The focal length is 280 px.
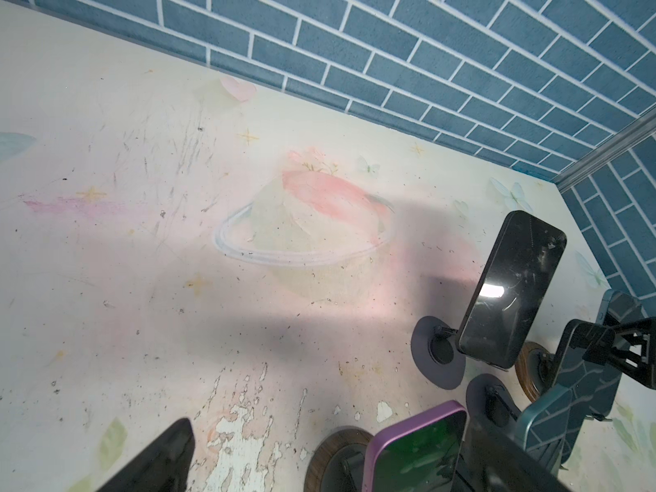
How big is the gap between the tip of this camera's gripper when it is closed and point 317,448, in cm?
19.8

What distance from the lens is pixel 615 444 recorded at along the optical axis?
0.391 metres

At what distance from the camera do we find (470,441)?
8.3 centimetres

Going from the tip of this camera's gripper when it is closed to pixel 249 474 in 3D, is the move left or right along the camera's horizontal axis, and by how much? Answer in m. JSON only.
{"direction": "left", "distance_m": 0.065}

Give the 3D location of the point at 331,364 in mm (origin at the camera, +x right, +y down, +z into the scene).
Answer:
(4, 121, 290)

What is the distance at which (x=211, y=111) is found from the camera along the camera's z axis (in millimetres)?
403

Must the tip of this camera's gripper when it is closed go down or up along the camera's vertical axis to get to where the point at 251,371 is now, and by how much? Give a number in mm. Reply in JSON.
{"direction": "down", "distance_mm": 55}

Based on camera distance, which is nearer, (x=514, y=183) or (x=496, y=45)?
(x=496, y=45)

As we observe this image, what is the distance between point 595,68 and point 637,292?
44.3 centimetres

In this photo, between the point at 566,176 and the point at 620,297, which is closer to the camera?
the point at 620,297

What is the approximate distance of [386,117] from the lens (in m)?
0.583

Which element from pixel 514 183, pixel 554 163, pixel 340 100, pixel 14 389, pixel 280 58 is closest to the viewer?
pixel 14 389

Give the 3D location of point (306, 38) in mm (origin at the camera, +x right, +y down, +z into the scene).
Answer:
(-34, -301, 459)

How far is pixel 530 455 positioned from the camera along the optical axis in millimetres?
186

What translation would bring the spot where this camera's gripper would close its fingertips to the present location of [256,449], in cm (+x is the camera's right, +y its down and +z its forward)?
(-6.2, 10.9, 14.0)

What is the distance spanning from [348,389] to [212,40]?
1.673 ft

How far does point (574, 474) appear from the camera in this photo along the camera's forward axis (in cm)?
34.0

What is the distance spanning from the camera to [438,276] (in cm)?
41.5

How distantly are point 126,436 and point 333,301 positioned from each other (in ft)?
0.721

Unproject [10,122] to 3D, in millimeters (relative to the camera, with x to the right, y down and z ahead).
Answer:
(-325, -119, 294)

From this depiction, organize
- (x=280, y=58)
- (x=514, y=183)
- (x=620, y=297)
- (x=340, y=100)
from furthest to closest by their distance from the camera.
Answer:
(x=514, y=183)
(x=340, y=100)
(x=280, y=58)
(x=620, y=297)

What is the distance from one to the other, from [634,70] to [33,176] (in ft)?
3.072

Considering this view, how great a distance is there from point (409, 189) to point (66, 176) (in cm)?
45.6

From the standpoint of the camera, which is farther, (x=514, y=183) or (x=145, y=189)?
(x=514, y=183)

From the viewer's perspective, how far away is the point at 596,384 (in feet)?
0.885

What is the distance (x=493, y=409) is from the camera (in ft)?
1.069

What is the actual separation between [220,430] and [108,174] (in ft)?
0.896
